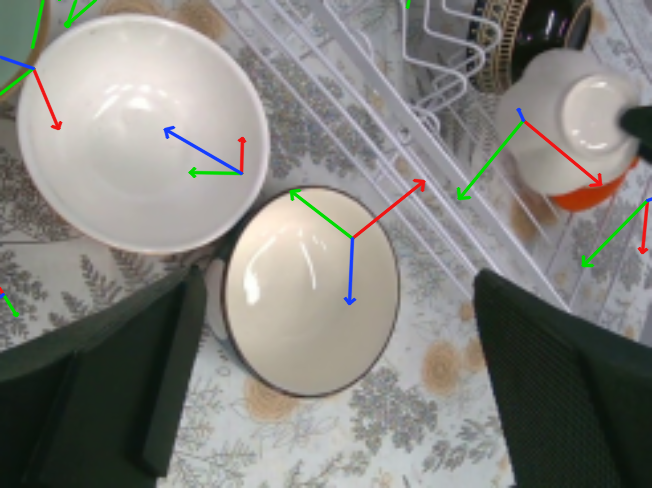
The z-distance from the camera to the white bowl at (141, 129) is 11 inches.
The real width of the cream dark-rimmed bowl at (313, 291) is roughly 5 inches.
